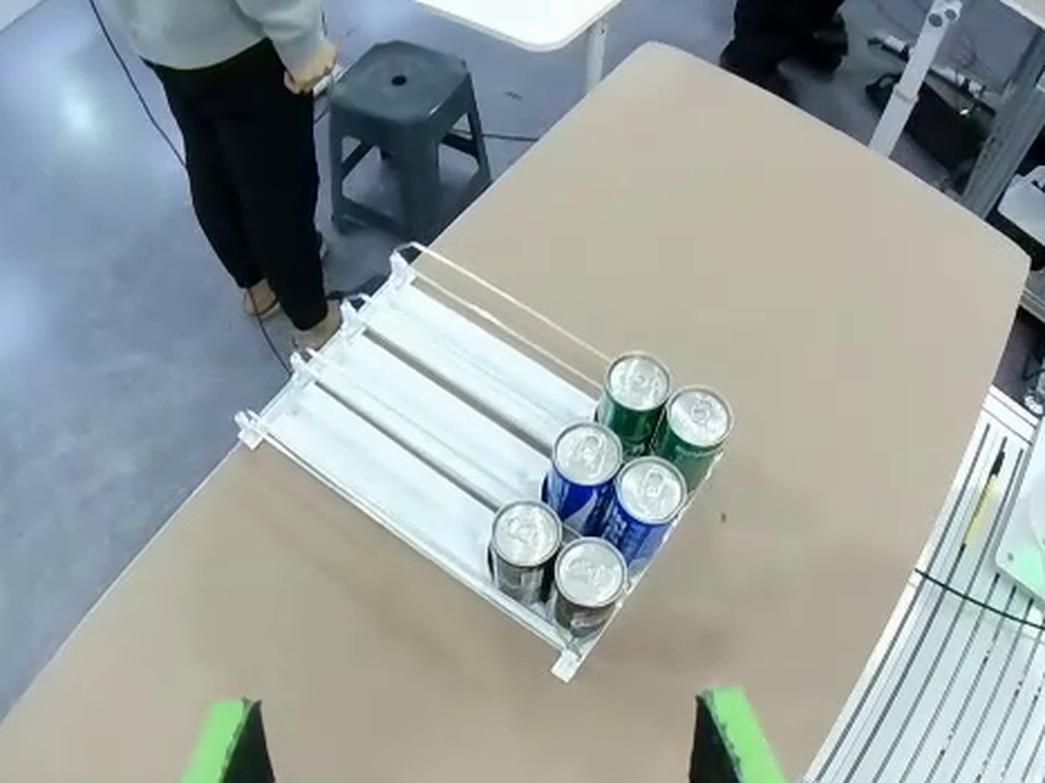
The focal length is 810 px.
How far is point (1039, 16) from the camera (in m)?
1.11
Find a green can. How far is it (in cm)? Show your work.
Location: (636, 383)
Opposite edges: (603, 395), (661, 414)
Size in pixels = √((661 - 603)² + (414 - 395)²) = 61 px
Actual size ≈ 4.7 cm
Depth = focal length × actual size / size in pixels = 810 × 4.7 / 61 = 62.4 cm
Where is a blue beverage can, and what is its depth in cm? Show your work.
Location: (585, 461)
Opposite edges: (552, 466), (611, 486)
Size in pixels = √((611 - 552)² + (486 - 466)²) = 62 px
Actual size ≈ 4.5 cm
Depth = focal length × actual size / size in pixels = 810 × 4.5 / 62 = 58.8 cm
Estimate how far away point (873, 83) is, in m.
2.27
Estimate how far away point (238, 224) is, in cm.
155.2
